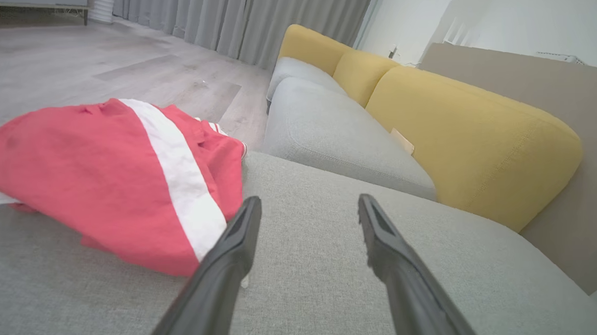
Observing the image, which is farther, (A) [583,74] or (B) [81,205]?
(A) [583,74]

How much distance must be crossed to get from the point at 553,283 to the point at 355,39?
3.766m

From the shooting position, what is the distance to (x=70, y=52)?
5.322ft

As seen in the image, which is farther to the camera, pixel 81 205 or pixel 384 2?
pixel 384 2

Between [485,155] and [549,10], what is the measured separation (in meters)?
1.112

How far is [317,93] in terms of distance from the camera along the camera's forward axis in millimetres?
1297

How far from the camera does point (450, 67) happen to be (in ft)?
4.879

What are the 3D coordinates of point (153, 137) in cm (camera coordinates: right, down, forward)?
(-14.3, -2.9, 25.1)

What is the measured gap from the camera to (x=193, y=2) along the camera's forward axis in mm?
3238

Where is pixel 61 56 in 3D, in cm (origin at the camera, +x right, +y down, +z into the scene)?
(-144.0, -67.9, 153.0)

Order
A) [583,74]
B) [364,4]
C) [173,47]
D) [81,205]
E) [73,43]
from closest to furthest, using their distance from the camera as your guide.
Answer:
[81,205], [583,74], [73,43], [173,47], [364,4]

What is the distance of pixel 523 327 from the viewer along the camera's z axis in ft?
0.969

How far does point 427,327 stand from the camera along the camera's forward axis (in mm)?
52

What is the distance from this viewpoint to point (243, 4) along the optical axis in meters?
3.291

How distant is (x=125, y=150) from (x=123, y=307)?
130 millimetres

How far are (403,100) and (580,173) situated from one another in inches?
30.11

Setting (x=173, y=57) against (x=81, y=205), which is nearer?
(x=81, y=205)

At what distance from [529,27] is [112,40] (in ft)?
9.879

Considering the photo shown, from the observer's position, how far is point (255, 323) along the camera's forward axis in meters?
0.201

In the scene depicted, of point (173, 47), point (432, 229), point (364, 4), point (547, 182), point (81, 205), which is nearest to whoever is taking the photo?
point (81, 205)

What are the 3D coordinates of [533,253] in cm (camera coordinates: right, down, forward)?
(55.0, 20.0, 53.1)

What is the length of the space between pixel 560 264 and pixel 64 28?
3343 millimetres

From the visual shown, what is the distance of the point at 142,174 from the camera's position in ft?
0.719
